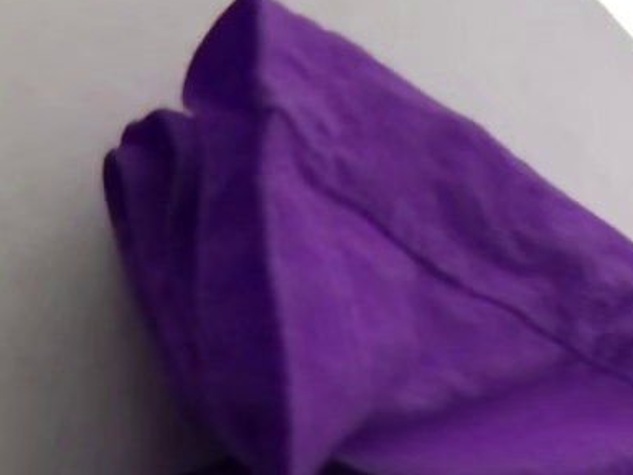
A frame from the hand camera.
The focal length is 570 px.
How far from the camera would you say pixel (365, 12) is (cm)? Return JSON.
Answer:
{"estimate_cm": 21.4}
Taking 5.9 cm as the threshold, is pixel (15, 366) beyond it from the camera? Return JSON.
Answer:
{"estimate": true}
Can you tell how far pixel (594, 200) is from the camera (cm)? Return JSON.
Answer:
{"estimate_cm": 27.2}
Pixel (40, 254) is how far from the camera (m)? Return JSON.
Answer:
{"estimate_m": 0.137}
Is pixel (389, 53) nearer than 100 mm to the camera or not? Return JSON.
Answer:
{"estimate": false}
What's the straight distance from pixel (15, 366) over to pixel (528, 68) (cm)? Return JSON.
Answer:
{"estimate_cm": 25.7}
